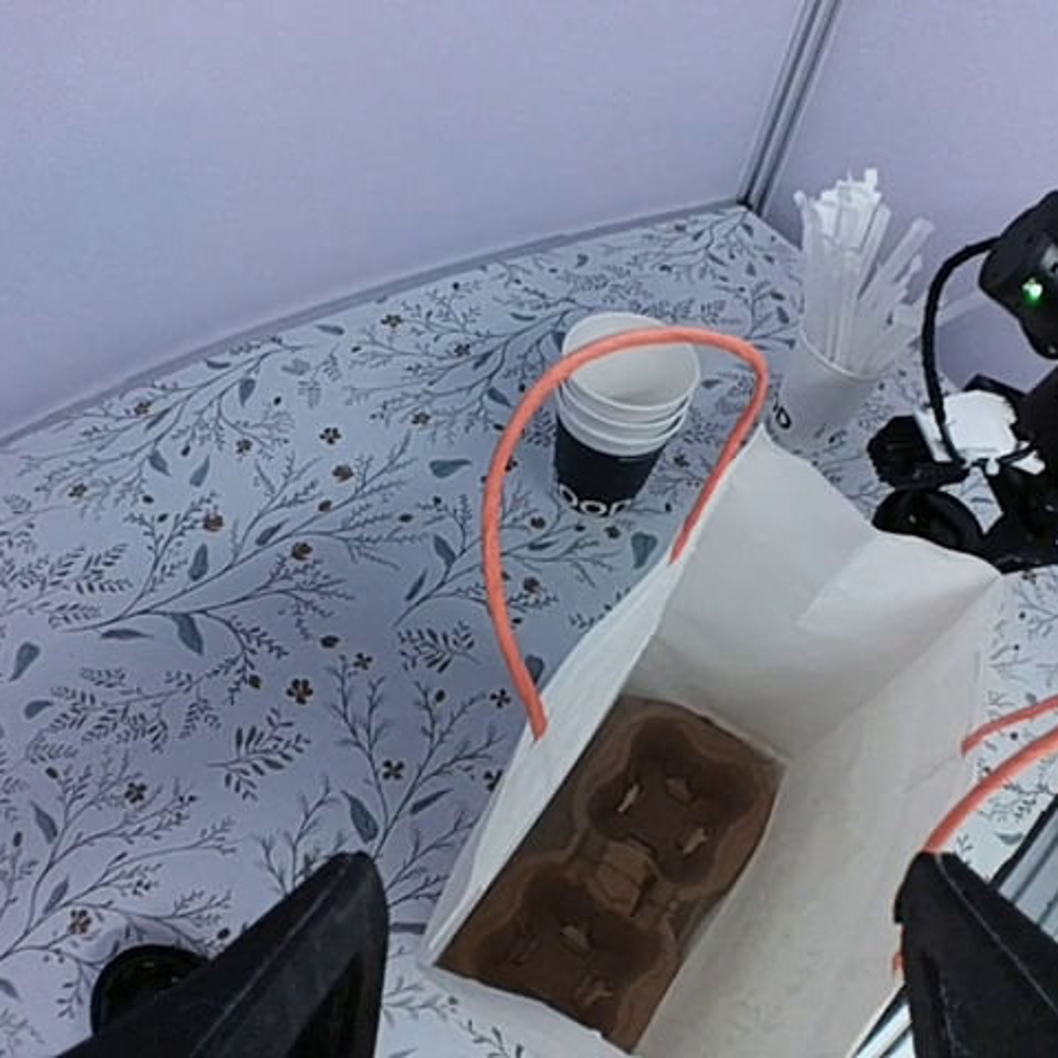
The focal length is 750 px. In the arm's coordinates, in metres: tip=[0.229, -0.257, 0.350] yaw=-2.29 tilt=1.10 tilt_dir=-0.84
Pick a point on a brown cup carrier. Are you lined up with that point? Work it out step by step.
Brown cup carrier: pixel (655, 825)
Going straight down, the gripper lands at: (498, 971)
Gap right in the picture ≈ 0.084 m
Gap up in the picture ≈ 0.089 m
Picture right, in the arm's axes = (cos(yaw), sin(yaw)) = (cos(-2.29), sin(-2.29)) = (-0.659, -0.752)
Picture up, in the arm's axes = (-sin(yaw), cos(yaw)) = (0.752, -0.659)
Move = gap right · picture right + gap up · picture up = 0.084 · (-0.659, -0.752) + 0.089 · (0.752, -0.659) = (0.012, -0.122) m
Target = tip + move = (0.229, -0.257) + (0.012, -0.122) = (0.241, -0.379) m
Distance to move = √(0.012² + (-0.122)²) = 0.123 m
Lined up (within 0.02 m)? 0.123 ≥ 0.02, so no
